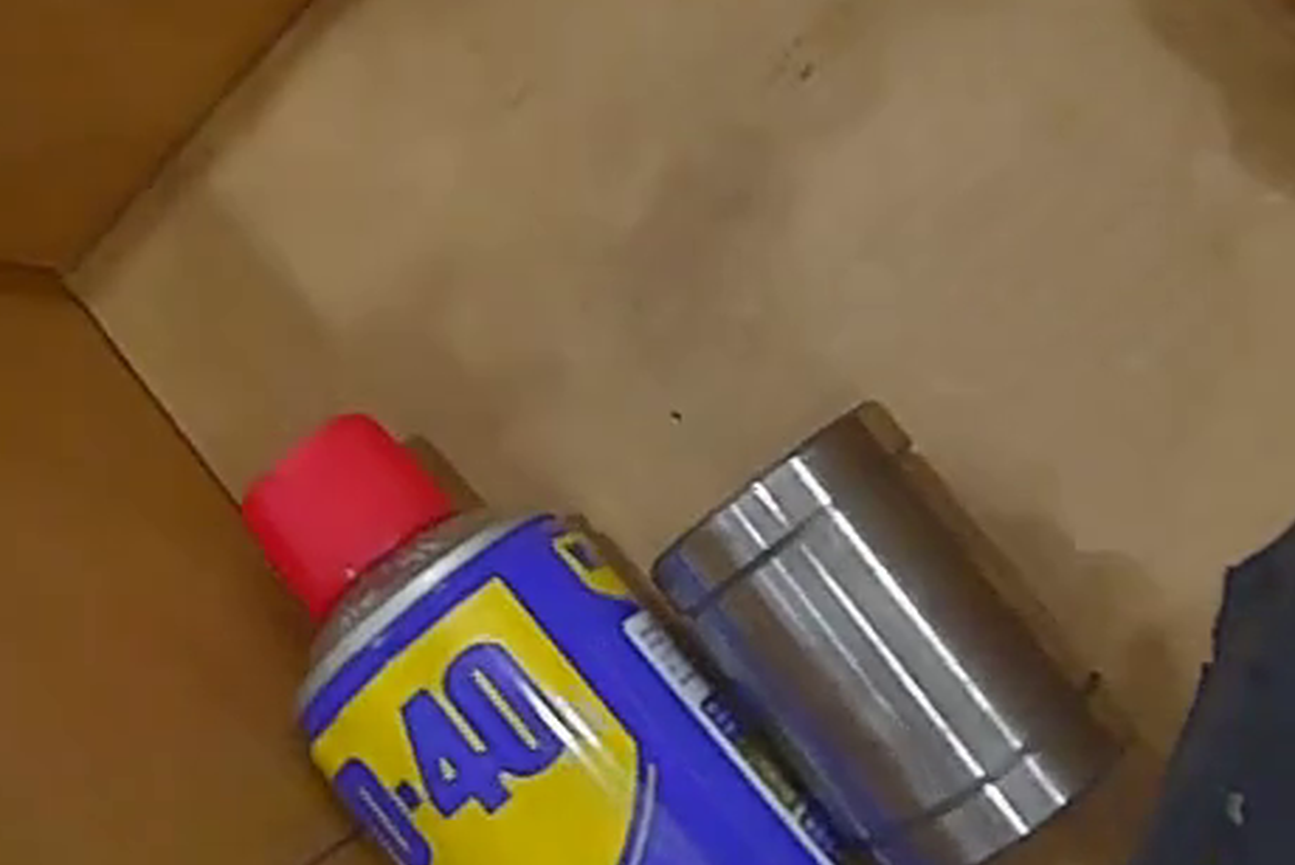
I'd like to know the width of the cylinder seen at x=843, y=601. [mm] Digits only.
44
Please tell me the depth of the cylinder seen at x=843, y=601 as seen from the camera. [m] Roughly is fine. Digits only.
0.21
